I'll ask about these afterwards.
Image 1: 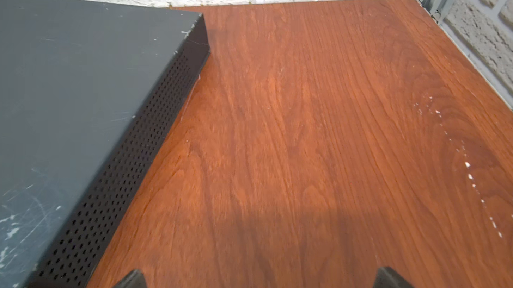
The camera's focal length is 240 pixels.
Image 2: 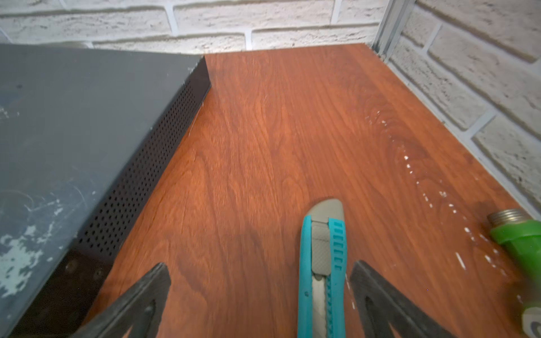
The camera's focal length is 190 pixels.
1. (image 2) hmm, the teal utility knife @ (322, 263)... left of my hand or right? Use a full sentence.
To reach the teal utility knife @ (322, 263), the hand has to go right.
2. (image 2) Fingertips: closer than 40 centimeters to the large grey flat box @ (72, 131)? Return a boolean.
True
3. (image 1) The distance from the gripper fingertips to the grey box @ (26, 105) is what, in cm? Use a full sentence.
The grey box @ (26, 105) sits 20.6 centimeters from the gripper's fingertips.
